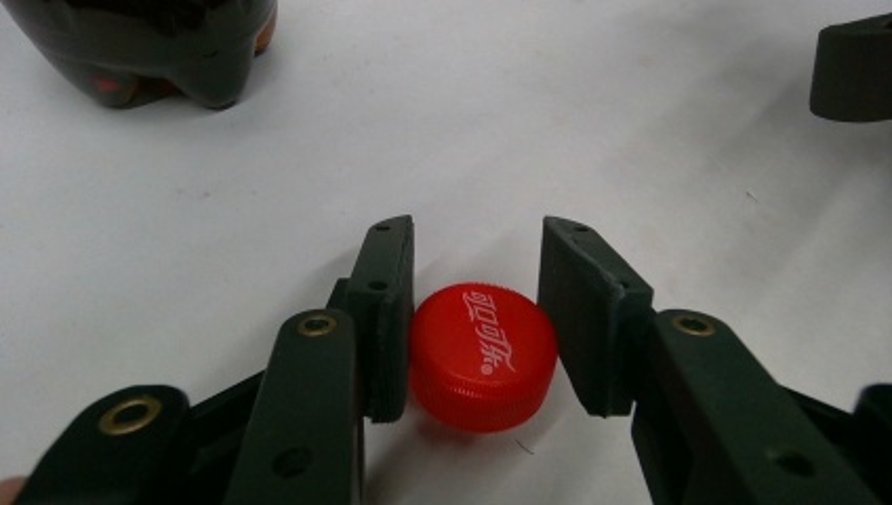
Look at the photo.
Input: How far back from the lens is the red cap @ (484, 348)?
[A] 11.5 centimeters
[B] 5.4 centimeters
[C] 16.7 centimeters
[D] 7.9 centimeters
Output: [D] 7.9 centimeters
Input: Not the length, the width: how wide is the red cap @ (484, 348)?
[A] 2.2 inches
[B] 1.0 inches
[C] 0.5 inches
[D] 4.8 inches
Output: [B] 1.0 inches
